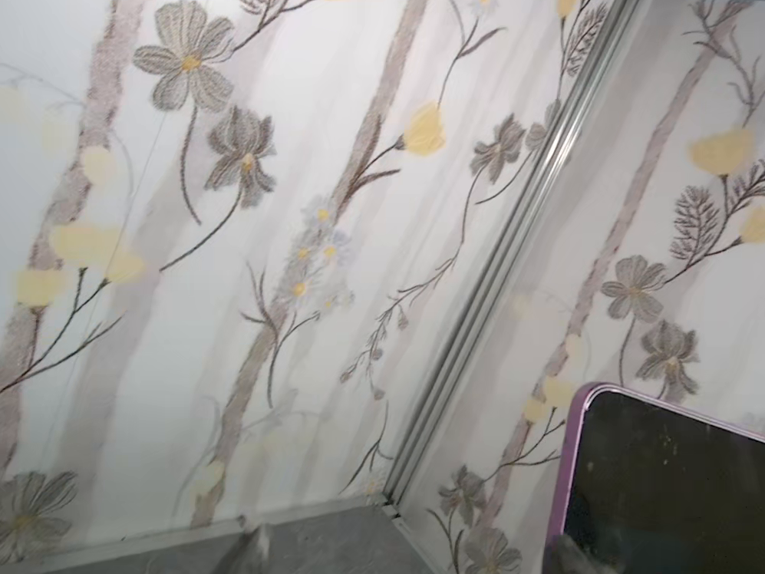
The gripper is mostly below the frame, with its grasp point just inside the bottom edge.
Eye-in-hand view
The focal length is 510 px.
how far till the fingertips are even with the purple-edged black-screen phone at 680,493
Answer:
0.069 m.
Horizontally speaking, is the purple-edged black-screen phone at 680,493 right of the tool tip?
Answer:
Yes.
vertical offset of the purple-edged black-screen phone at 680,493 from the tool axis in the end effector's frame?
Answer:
Down: 0.067 m.
